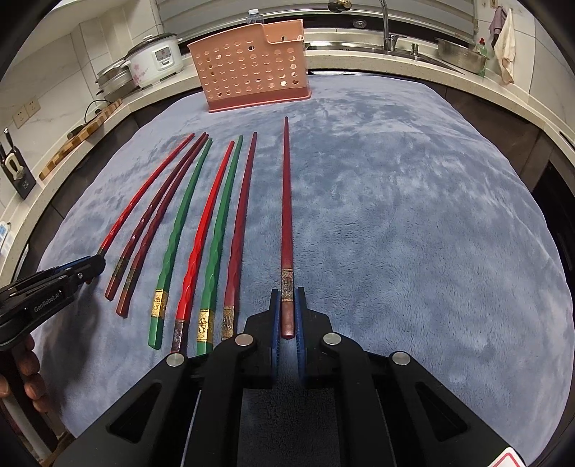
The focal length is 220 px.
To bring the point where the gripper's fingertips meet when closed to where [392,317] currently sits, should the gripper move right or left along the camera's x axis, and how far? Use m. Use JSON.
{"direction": "right", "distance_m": 0.054}

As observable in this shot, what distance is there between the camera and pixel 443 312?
0.325ft

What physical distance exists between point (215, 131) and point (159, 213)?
0.155 metres

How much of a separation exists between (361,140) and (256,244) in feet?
0.486

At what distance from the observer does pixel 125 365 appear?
0.339 ft

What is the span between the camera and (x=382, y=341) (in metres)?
0.098

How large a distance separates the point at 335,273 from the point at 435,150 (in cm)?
17.5

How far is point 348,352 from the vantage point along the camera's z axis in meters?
0.067

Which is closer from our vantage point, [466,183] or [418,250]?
[418,250]

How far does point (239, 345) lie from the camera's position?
0.236ft

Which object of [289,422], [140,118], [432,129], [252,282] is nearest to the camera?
[289,422]

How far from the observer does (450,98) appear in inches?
16.04

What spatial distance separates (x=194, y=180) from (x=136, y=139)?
0.315m

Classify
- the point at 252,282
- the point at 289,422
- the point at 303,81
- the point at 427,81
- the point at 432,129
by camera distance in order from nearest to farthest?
1. the point at 289,422
2. the point at 252,282
3. the point at 432,129
4. the point at 303,81
5. the point at 427,81

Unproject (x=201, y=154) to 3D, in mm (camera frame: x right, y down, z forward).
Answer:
(-98, -98, 224)

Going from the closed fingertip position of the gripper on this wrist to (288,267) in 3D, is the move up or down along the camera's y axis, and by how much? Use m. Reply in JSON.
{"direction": "up", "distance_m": 0.021}

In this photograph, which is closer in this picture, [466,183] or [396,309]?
[396,309]

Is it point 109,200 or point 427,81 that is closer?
point 109,200

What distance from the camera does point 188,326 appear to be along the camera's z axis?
0.117m

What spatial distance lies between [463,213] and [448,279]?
61 mm

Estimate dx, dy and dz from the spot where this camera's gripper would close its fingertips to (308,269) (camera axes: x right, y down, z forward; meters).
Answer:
(0.011, -0.020, 0.000)

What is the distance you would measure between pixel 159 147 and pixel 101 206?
0.127 metres

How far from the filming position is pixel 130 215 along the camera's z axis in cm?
18.9

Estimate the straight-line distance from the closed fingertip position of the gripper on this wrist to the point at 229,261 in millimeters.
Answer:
45

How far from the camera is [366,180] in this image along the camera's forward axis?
0.541 feet

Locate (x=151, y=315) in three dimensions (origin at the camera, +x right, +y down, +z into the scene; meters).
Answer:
(-0.089, 0.048, 0.119)

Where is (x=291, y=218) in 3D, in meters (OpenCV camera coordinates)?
(0.002, -0.016, 0.154)
